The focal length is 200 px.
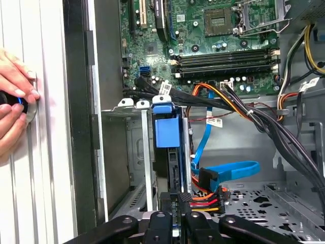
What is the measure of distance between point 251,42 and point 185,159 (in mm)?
230

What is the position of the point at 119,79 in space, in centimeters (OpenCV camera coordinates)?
(-6.4, -6.9, 30.8)

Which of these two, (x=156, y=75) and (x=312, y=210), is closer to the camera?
(x=312, y=210)

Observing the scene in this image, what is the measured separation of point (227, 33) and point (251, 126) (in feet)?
0.50

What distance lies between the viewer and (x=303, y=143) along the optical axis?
1.008 ft

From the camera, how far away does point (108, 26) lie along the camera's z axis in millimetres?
276

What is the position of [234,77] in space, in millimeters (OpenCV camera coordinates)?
(112, -72, 308)

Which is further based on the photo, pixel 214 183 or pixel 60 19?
pixel 60 19

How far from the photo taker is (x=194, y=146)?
339 millimetres

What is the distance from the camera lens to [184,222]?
0.369ft

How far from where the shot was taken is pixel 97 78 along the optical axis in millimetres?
181

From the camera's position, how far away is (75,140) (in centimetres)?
17.8

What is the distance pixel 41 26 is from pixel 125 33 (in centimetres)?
17.5

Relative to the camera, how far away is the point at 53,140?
371 mm

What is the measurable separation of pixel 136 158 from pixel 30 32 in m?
0.31

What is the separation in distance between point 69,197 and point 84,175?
0.23m

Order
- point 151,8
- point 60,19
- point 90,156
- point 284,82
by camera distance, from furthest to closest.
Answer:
point 60,19
point 151,8
point 284,82
point 90,156

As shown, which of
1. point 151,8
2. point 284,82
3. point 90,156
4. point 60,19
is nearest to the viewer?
point 90,156

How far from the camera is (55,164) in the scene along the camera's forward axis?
14.61 inches

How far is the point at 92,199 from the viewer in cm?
17.7

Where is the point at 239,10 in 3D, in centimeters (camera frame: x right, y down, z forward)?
(12.1, -17.6, 30.9)

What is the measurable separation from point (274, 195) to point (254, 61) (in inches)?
7.66
